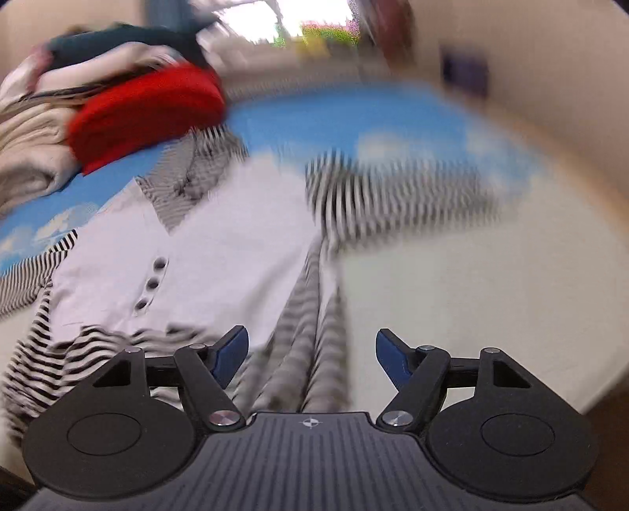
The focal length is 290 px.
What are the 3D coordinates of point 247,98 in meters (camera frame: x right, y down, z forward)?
(-0.263, -0.661, 1.030)

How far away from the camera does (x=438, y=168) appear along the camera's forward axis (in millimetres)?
499

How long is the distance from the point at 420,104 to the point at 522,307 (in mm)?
777

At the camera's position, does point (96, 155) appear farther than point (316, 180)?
Yes

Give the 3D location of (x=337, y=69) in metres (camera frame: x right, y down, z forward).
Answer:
(0.119, -0.931, 1.193)

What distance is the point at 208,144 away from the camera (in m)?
0.658

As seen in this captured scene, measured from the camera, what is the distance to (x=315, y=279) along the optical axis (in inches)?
13.12

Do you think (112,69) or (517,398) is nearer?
(517,398)

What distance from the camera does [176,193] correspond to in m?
0.524

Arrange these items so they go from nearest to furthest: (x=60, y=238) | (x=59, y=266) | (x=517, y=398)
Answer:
(x=517, y=398) < (x=59, y=266) < (x=60, y=238)

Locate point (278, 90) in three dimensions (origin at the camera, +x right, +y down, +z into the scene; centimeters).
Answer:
(-14.3, -71.5, 106.4)

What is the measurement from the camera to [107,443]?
0.131ft

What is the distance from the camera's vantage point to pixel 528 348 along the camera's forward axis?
0.238m

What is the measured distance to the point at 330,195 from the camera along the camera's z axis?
1.500 ft

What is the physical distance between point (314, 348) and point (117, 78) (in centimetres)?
107.7

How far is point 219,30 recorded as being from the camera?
1011 mm

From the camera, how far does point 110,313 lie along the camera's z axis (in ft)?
1.053

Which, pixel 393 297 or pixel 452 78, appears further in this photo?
pixel 452 78

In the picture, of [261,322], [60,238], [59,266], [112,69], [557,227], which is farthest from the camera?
[112,69]

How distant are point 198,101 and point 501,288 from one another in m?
0.923

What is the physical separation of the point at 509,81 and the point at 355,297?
1.264 m

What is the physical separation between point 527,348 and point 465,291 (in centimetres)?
9.9

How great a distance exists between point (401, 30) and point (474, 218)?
1.264 m
